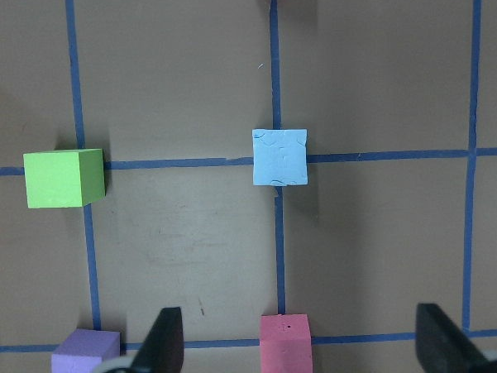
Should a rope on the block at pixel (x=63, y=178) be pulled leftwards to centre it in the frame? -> No.
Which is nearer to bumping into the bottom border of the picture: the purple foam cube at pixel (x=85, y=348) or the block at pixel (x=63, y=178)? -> The purple foam cube.
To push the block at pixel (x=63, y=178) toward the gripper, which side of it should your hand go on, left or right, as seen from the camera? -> Left.
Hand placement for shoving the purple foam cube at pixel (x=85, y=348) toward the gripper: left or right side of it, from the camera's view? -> Left.
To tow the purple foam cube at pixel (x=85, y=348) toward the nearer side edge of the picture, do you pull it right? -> No.
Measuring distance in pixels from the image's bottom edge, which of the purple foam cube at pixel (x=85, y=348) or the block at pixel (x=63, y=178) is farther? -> The block.
